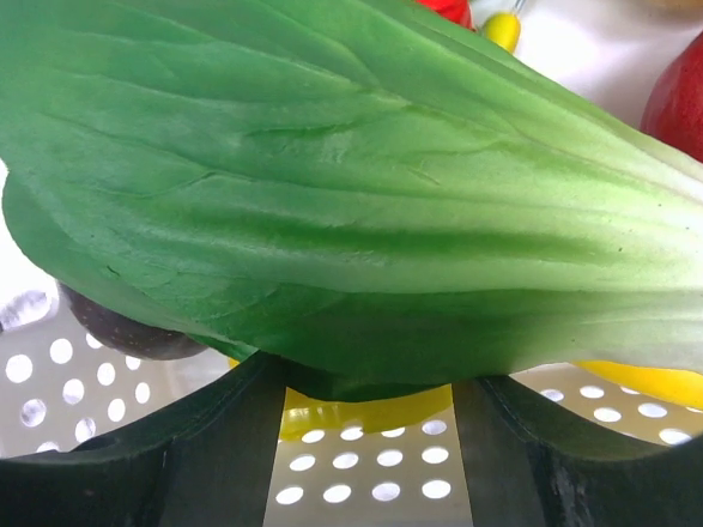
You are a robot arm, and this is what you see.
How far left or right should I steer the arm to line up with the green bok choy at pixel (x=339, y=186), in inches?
0.1 inches to the left
